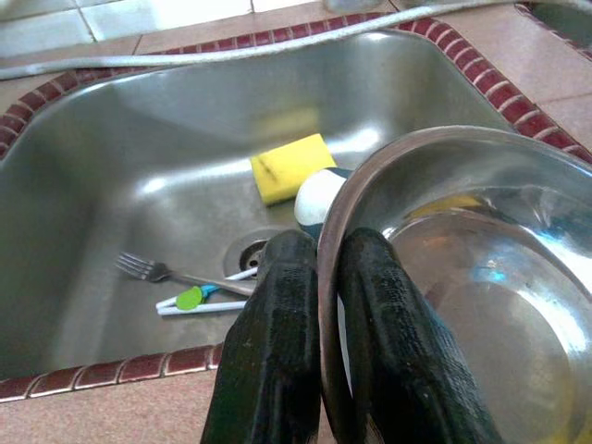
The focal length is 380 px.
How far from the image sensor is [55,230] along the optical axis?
35.1cm

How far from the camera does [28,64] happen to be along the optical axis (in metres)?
0.41

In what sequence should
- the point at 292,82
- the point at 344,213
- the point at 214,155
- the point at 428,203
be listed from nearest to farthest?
1. the point at 344,213
2. the point at 428,203
3. the point at 292,82
4. the point at 214,155

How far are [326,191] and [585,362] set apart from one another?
23.5cm

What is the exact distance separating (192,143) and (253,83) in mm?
106

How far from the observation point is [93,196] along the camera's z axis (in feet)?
1.35

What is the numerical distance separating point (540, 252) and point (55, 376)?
0.697 ft

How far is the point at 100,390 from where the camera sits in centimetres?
15.4

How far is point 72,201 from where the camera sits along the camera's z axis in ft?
1.26

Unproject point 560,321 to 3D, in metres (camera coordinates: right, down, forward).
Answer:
(0.098, 0.038, 0.138)

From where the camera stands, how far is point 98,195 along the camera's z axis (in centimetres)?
41.6

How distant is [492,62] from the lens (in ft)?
0.94

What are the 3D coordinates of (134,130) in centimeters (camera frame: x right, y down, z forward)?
(-18.6, -10.1, 42.0)

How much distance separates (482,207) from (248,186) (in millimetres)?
337

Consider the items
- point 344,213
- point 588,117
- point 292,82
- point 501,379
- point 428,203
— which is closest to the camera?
point 344,213

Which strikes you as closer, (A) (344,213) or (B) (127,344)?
(A) (344,213)

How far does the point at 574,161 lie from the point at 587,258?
0.04 meters

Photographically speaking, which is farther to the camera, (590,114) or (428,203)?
(590,114)

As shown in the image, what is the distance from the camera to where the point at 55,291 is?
13.06 inches

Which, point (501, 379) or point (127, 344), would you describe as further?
point (127, 344)

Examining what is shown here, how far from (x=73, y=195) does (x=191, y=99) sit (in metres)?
0.16

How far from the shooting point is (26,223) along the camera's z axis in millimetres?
320

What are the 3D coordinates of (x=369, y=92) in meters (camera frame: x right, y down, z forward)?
(0.080, -0.143, 0.415)
